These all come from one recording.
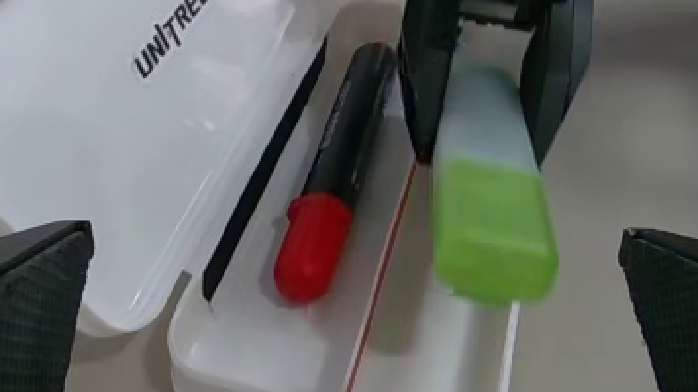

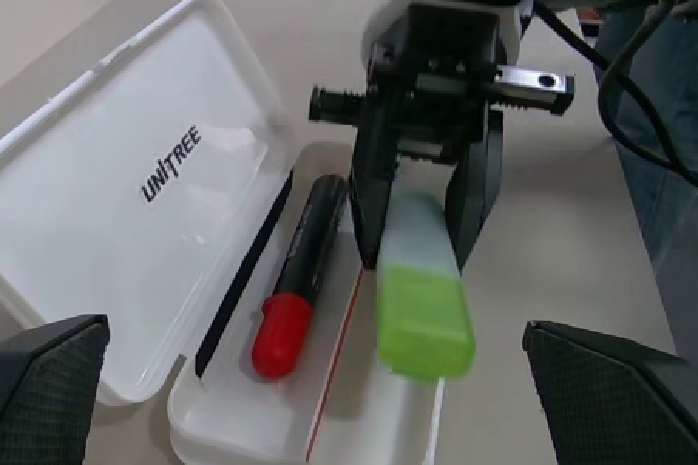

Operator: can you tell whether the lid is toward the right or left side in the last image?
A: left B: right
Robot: A
